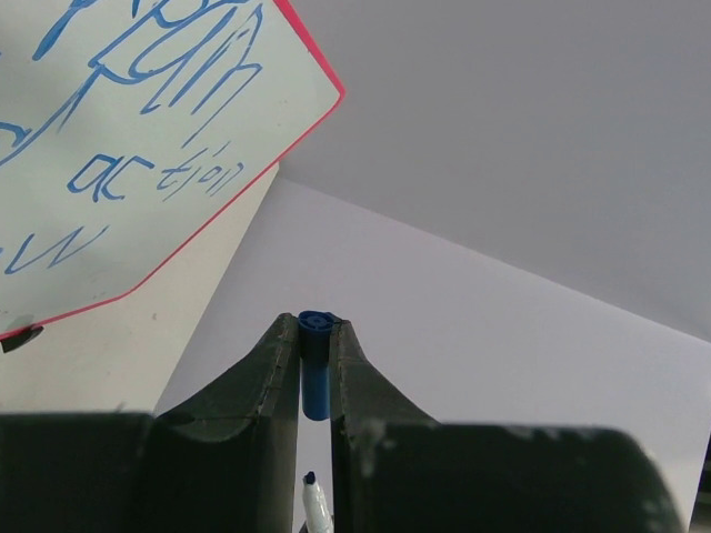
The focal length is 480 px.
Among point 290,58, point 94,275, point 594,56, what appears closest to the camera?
point 290,58

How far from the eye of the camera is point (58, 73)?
0.162 meters

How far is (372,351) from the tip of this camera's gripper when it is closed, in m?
0.743

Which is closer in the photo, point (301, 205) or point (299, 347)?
point (299, 347)

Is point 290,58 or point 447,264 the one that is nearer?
point 290,58

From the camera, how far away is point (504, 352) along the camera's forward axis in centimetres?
90.3

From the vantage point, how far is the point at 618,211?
2.294ft

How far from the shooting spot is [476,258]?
0.966 meters

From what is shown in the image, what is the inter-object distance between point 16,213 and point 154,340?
48.6cm

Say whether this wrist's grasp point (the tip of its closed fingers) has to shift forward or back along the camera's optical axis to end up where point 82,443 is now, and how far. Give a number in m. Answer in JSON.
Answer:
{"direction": "back", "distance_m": 0.117}

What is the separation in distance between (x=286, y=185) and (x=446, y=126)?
405 mm

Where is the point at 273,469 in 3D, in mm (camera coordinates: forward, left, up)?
(72, 12, -31)

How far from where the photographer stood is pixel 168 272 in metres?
0.630

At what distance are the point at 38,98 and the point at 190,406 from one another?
0.146 m

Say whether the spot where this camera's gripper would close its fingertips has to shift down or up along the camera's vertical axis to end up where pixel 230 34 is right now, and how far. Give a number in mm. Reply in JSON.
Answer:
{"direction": "up", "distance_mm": 125}

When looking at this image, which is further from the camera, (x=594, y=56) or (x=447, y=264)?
(x=447, y=264)

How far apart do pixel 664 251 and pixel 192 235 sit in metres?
0.677

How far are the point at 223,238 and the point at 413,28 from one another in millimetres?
432

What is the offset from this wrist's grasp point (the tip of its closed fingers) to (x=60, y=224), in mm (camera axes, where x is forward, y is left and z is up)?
(105, 149, 42)

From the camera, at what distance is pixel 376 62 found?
2.052 ft

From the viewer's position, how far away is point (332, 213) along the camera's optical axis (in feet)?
3.186

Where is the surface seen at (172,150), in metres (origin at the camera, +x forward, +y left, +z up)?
(0.276, 0.107, 0.068)

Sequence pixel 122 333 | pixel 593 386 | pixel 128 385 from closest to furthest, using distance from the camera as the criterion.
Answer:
pixel 122 333 < pixel 128 385 < pixel 593 386

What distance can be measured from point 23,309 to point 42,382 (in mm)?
168

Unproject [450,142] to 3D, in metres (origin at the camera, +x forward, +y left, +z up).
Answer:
(0.706, -0.137, 0.179)

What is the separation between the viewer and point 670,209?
2.143 ft

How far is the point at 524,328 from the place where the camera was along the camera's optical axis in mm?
923
